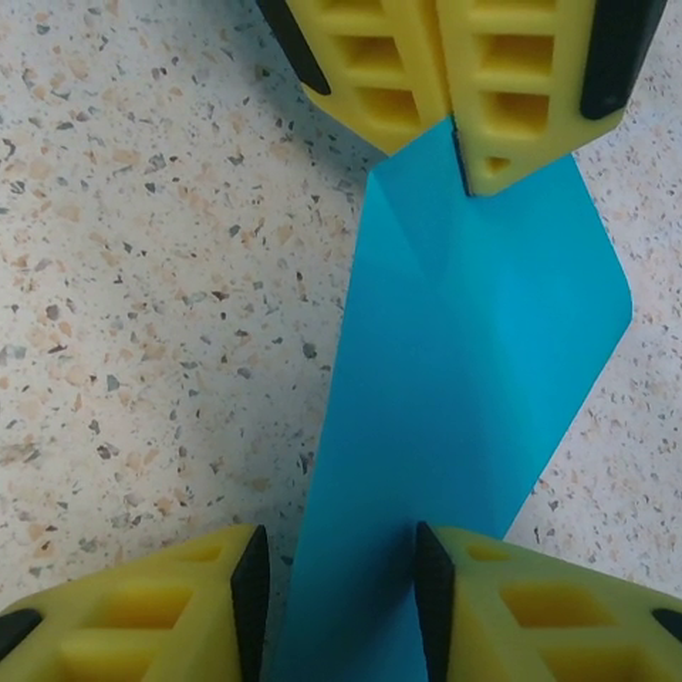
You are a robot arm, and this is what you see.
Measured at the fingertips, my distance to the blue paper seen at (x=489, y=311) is 5.9 cm.
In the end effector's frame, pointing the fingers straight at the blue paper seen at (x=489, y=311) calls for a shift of 3.2 cm right and 2.6 cm up.
